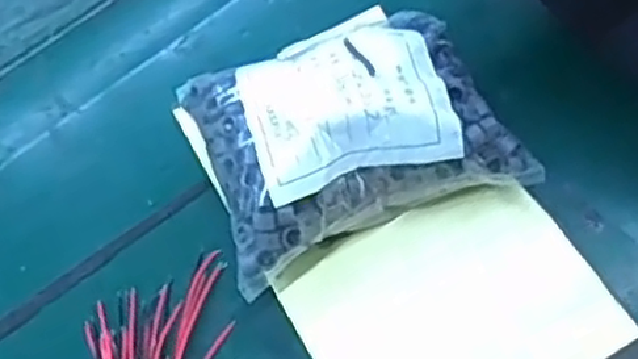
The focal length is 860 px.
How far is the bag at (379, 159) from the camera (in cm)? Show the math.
Edge pixels: (236, 283), (537, 159)
Real span: about 14.5 cm
Span in pixels = sqrt((537 - 236)^2 + (283 - 159)^2) = 326 px
Distance = focal length * real span / span in pixels = 860 * 14.5 / 326 = 38.3 cm
